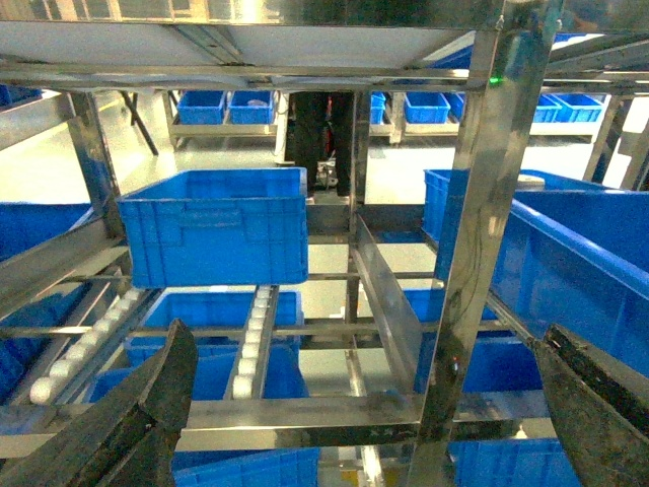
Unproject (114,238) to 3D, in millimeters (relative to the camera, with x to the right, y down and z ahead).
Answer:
(-577, -37, 1070)

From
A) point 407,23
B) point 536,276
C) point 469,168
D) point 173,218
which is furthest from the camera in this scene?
point 173,218

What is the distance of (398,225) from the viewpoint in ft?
3.770

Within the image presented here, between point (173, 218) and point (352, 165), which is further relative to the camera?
point (352, 165)

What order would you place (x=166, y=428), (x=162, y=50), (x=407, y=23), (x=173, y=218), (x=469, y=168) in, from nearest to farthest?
1. (x=166, y=428)
2. (x=407, y=23)
3. (x=469, y=168)
4. (x=162, y=50)
5. (x=173, y=218)

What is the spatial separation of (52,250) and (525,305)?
89.8 centimetres

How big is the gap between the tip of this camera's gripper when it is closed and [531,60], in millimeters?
247

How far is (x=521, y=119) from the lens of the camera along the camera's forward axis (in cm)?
28.2

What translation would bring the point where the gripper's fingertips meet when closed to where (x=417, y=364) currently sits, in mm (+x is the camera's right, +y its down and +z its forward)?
(92, 115, 406)

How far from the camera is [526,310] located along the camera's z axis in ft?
1.991

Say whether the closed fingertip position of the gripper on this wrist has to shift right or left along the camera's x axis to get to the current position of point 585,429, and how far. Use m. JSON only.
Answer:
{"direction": "right", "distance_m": 0.041}

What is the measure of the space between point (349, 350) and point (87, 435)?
1245 millimetres

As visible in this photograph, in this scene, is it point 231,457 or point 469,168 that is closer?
point 469,168

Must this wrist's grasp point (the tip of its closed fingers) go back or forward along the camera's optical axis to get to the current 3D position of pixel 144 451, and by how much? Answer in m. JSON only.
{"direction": "back", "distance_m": 0.021}

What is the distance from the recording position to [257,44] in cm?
34.3

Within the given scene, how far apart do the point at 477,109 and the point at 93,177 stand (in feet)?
3.232

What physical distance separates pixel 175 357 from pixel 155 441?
0.055 feet

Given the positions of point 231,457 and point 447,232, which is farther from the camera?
point 231,457

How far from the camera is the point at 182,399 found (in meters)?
0.092

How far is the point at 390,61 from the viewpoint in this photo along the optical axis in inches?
17.38

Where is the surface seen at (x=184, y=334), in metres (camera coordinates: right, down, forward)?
(-0.035, 0.019, 0.095)

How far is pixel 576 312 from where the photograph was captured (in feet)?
1.588

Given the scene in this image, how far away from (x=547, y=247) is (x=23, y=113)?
3.090 feet

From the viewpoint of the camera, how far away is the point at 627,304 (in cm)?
39.7

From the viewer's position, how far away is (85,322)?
3.301 feet

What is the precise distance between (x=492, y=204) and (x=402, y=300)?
0.313 metres

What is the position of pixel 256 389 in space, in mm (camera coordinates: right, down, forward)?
(-97, 166, 502)
